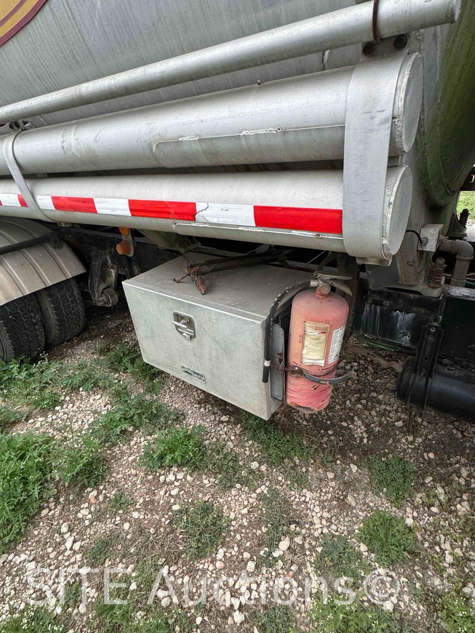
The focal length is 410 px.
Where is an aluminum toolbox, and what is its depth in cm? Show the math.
Location: (211, 328)
Endpoints: (130, 279), (282, 374)
Size in the image = √((282 - 130)² + (374 - 279)²) = 179 px
Physical size ≈ 68.4 cm
Distance = focal length × physical size / size in the image = 410 × 68.4 / 179 = 156.7 cm
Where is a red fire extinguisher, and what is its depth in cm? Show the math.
Location: (314, 344)
Endpoints: (304, 411), (326, 276)
Size in the image = √((326 - 304)² + (411 - 276)²) = 137 px
Physical size ≈ 45.4 cm
Distance = focal length × physical size / size in the image = 410 × 45.4 / 137 = 135.9 cm
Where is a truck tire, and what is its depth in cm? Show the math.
Location: (60, 311)
Endpoints: (60, 344), (61, 281)
Size in the image = √((61 - 60)² + (344 - 281)²) = 63 px
Physical size ≈ 38.6 cm
Distance = focal length × physical size / size in the image = 410 × 38.6 / 63 = 251.2 cm
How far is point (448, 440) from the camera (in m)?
1.79
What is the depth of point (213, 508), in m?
1.60
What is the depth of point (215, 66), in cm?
96.5
